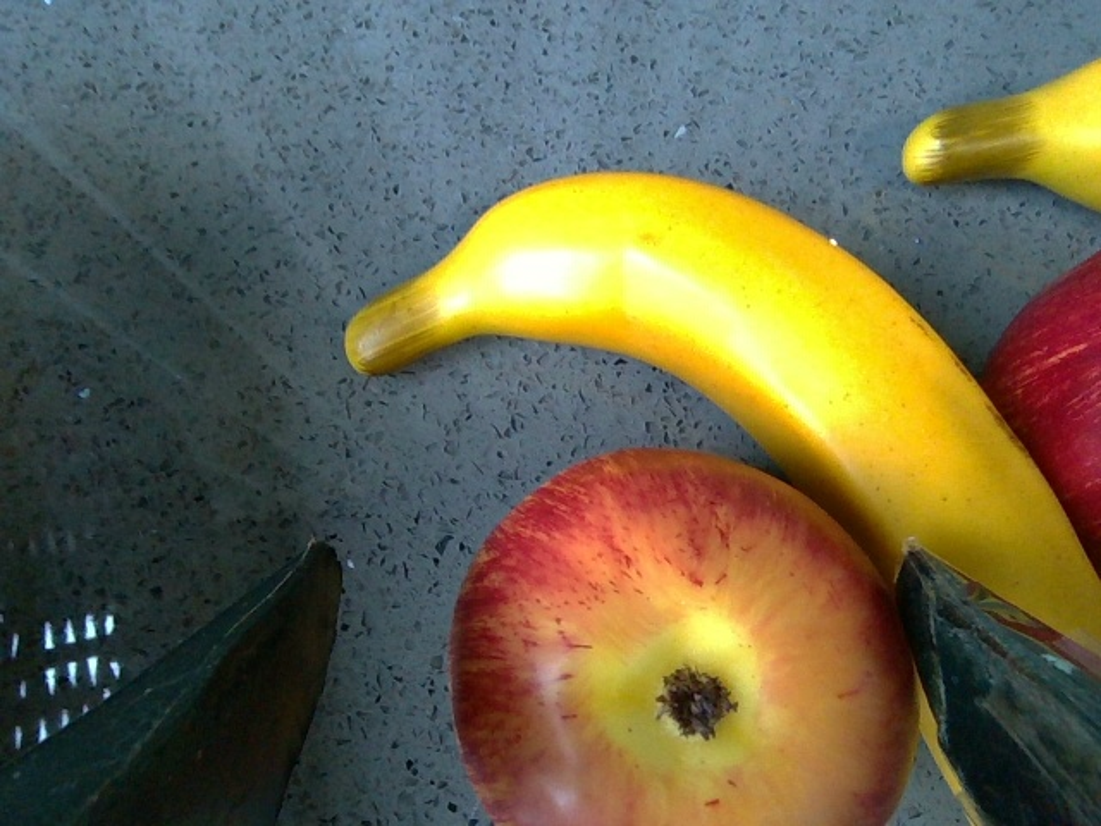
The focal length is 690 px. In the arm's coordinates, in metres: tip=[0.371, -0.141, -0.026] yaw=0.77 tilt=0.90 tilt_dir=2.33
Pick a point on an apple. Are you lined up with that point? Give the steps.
Apple: pixel (678, 653)
Spot straight below the gripper: (610, 568)
Gap right in the picture ≈ 0.007 m
Gap up in the picture ≈ -0.013 m
Picture right, in the arm's axes = (cos(yaw), sin(yaw)) = (cos(0.77), sin(0.77)) = (0.718, 0.696)
Picture up, in the arm's axes = (-sin(yaw), cos(yaw)) = (-0.696, 0.718)
Move = gap right * picture right + gap up * picture up = 0.007 * (0.718, 0.696) + (-0.013) * (-0.696, 0.718) = (0.014, -0.004) m
Goal = tip + move = (0.371, -0.141) + (0.014, -0.004) = (0.385, -0.145) m
Distance to move = sqrt(0.014^2 + (-0.004)^2) = 0.015 m
Lined up (within 0.02 m)? 0.015 < 0.02, so yes
